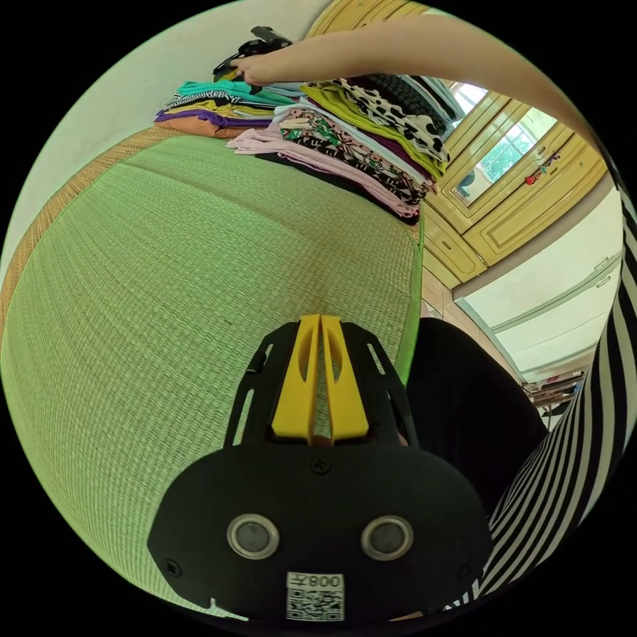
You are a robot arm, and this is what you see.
**Question:** From the point at 445,235, how far is the point at 178,312?
A. 1633 mm
B. 2354 mm
**Answer:** A.

**Question:** Find the distance between the point at 178,312 and the camera.
A. 101 mm
B. 264 mm
C. 164 mm
**Answer:** C.

**Question:** What's the distance from my viewpoint to the point at 470,374?
A. 202 mm
B. 47 mm
C. 98 mm
**Answer:** A.

**Question:** Please estimate how far the point at 183,255 lies from the point at 271,200.
A. 362 mm
B. 168 mm
C. 782 mm
**Answer:** B.

**Question:** what is distance of the point at 445,235 to the camera
A. 1154 mm
B. 2092 mm
C. 3792 mm
**Answer:** A.

**Question:** In terms of distance to the camera, which is greater: the point at 183,255 or the point at 271,200?
A. the point at 271,200
B. the point at 183,255
**Answer:** A.

**Question:** quick q: the point at 280,198 under 400 mm from the cam?
A. Yes
B. No
**Answer:** A.

